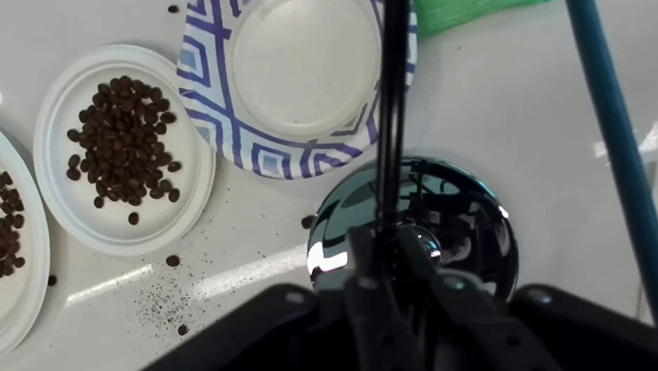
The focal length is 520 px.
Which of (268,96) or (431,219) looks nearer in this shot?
(431,219)

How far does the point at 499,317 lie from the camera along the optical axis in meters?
0.111

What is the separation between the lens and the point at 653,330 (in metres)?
0.113

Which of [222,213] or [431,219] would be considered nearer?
[431,219]

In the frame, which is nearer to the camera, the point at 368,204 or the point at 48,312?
the point at 368,204

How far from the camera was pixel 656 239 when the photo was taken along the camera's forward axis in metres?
0.162

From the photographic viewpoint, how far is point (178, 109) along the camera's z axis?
359mm

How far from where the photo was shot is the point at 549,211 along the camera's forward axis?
318 mm

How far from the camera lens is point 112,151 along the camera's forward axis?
0.365 metres

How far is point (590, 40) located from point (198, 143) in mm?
242

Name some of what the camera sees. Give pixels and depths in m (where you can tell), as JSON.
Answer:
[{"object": "cable", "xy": [626, 149]}, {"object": "shiny lid", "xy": [471, 204], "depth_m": 0.313}, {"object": "black ladle", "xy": [392, 112], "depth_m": 0.148}]

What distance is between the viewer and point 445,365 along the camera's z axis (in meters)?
0.121

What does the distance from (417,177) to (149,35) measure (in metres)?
0.211

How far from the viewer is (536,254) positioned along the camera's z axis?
0.322m

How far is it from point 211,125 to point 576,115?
0.703 feet

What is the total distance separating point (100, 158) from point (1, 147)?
0.276ft

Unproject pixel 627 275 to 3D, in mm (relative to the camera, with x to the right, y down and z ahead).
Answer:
(172, 53, 312)

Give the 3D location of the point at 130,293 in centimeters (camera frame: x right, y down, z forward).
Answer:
(-15.1, 8.2, 37.7)
